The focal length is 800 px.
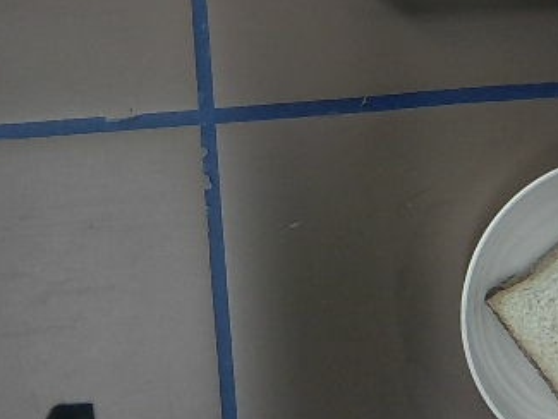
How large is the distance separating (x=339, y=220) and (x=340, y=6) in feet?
0.453

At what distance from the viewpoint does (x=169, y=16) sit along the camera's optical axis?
49.6 cm

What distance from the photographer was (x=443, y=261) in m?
0.526

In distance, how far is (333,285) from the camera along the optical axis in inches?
20.67

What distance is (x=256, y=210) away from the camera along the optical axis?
516mm

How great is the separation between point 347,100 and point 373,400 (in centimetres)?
19.8

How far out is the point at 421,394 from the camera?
0.538 meters

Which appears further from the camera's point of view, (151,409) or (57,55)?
(151,409)

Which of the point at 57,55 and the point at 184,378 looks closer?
the point at 57,55

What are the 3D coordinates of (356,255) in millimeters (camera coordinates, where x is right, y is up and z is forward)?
(50, -29, 523)

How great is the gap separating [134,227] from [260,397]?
0.138m

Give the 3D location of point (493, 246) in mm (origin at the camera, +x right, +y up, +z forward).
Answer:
(136, -23, 509)

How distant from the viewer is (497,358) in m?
0.524

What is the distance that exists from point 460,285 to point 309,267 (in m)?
0.100

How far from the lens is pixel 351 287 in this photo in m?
0.526

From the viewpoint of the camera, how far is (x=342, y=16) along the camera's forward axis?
19.71 inches

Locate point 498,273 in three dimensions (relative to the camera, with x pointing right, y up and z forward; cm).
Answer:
(14.1, -4.1, 52.0)

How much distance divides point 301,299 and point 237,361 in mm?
58

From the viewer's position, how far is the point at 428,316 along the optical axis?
531 mm

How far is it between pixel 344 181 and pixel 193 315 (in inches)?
5.15
